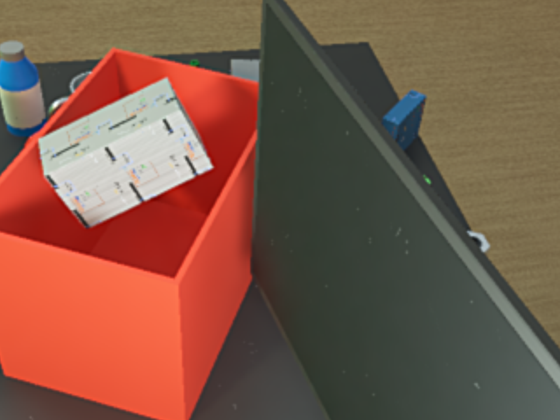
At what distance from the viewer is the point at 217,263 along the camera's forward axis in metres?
0.776

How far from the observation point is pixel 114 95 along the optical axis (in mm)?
930

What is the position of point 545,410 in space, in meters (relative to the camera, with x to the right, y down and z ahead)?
(0.125, 0.094, 0.367)

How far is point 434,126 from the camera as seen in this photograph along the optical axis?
8.001 feet

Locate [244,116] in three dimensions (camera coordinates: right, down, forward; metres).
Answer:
(-0.040, -0.106, 0.908)

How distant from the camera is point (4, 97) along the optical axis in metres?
1.088

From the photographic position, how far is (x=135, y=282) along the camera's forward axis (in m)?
0.676

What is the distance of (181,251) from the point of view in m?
0.985

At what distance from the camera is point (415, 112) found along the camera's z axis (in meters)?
1.123

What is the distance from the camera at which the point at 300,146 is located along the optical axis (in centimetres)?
58.6

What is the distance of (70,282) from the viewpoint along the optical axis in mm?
703
